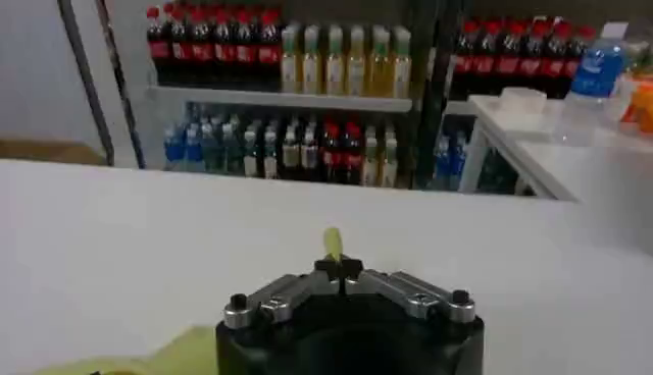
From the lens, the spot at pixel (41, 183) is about 43.9cm away.
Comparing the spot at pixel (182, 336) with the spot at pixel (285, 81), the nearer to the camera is the spot at pixel (182, 336).
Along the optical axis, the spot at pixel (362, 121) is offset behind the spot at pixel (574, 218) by 88.2cm.
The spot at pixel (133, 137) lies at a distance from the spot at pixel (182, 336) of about 107.9cm.
